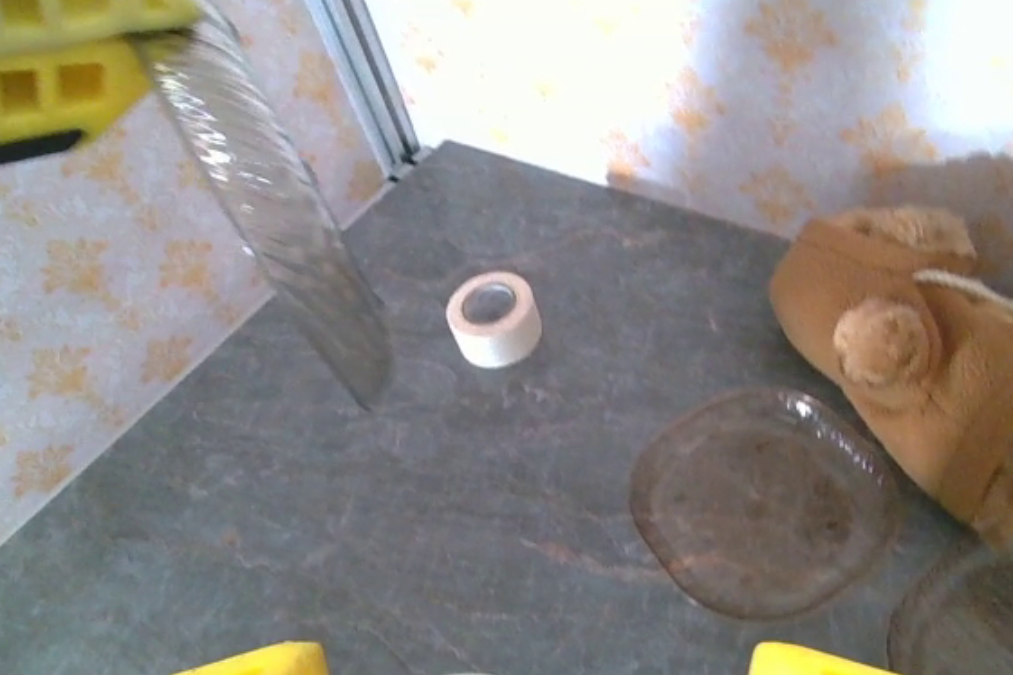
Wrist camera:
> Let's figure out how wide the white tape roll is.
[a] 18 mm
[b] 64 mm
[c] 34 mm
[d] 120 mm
[b]
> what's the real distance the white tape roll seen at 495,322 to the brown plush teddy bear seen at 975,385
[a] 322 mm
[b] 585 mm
[a]
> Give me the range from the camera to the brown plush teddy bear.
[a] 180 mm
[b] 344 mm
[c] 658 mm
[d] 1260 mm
[b]
